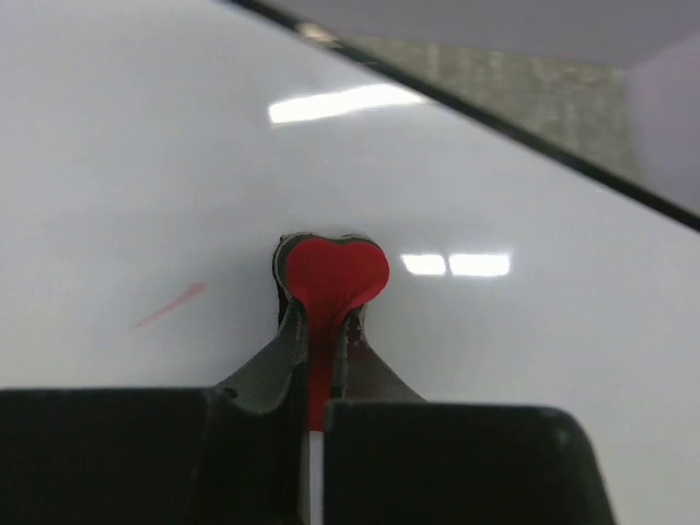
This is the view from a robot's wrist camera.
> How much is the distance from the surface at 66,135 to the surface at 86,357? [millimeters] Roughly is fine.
90 mm.
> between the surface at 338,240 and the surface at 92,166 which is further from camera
The surface at 92,166.
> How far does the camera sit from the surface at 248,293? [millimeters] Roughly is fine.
175 mm.
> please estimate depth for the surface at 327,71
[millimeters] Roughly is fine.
152 mm.
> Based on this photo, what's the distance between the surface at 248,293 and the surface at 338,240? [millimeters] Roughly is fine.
56 mm.
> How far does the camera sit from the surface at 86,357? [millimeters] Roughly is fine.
179 mm.
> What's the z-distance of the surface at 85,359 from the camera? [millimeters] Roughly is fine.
179 mm.
